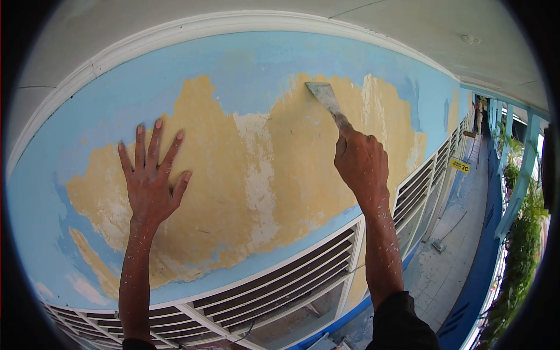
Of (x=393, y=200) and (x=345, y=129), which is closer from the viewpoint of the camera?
(x=345, y=129)

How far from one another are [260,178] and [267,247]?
0.207m

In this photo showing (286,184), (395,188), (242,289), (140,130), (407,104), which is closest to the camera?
(140,130)

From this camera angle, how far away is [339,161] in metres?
0.289

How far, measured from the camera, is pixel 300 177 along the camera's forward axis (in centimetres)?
42.9

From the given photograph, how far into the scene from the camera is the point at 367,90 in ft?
1.486

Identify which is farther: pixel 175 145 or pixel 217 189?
pixel 217 189

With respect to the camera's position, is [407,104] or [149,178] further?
[407,104]

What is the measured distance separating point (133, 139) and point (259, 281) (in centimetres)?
55.4

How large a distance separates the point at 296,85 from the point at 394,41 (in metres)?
0.462

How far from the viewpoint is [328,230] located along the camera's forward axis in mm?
559

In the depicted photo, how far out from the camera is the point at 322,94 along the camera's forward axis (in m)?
0.354

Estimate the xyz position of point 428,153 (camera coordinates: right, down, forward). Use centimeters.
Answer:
(106.1, -11.3, 97.3)

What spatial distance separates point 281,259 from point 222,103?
46.4 cm

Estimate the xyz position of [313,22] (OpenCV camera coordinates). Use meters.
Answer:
(0.069, -0.326, 0.293)

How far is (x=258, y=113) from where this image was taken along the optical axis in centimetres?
33.1

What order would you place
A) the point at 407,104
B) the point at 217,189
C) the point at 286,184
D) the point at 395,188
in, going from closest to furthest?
the point at 217,189 < the point at 286,184 < the point at 407,104 < the point at 395,188

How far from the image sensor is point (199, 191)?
323 mm

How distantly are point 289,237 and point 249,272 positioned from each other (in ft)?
0.543

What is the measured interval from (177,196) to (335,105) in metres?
0.361

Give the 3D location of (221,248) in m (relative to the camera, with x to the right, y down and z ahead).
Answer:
(-0.147, 0.192, 0.390)

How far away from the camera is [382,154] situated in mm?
258

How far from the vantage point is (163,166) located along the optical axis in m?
0.259
